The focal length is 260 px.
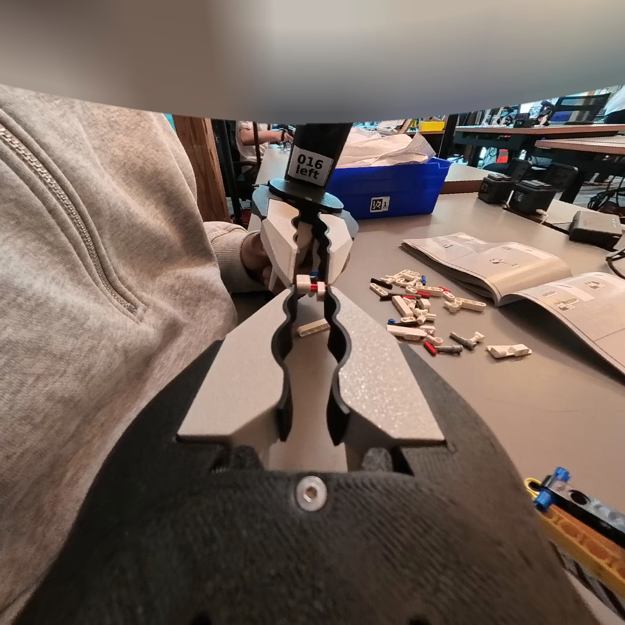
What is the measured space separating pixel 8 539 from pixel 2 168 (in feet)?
0.50

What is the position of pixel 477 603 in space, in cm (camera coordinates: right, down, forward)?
(2.4, 4.2, 3.8)

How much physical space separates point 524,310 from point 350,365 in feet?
1.02

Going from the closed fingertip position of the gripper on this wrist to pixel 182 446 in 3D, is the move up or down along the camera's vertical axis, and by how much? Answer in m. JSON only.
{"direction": "down", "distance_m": 0.046}

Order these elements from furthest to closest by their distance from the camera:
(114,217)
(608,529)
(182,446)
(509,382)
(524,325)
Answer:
(524,325) → (509,382) → (114,217) → (608,529) → (182,446)

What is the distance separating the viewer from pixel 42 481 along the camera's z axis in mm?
117

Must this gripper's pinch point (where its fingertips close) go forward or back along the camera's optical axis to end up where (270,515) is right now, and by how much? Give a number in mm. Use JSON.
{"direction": "back", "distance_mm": 106}

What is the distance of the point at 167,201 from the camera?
0.22 m

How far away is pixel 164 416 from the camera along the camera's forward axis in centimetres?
6.7

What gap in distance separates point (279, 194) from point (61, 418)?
20.4 centimetres

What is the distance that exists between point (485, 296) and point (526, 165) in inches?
19.80

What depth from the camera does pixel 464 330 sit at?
27.1cm

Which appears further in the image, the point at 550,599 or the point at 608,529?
the point at 608,529

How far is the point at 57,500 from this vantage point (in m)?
0.13

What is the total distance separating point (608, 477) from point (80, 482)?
0.30 meters

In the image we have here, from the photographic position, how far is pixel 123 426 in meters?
0.16

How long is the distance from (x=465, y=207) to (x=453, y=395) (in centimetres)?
69.4

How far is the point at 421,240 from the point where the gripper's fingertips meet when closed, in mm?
359

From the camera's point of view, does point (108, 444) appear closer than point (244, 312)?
Yes

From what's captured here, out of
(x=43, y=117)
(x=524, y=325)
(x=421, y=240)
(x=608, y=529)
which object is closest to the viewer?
(x=608, y=529)

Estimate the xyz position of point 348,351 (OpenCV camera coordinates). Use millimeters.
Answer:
(12, 13, 89)

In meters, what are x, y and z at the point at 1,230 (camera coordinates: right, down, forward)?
(-0.125, -0.033, 0.105)

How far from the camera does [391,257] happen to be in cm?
41.5

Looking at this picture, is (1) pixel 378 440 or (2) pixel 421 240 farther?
(2) pixel 421 240

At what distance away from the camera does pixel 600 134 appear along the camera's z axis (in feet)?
6.08

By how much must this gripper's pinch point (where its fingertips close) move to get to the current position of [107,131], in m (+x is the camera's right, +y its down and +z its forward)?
(-0.141, -0.110, 0.028)

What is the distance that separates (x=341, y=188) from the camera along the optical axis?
509mm
